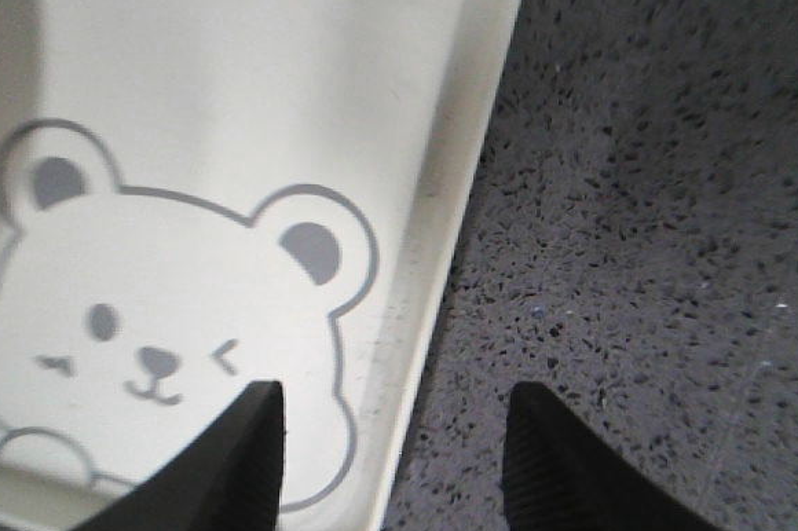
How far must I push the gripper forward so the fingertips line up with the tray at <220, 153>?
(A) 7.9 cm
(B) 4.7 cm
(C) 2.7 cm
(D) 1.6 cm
A
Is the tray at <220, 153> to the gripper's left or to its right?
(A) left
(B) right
A
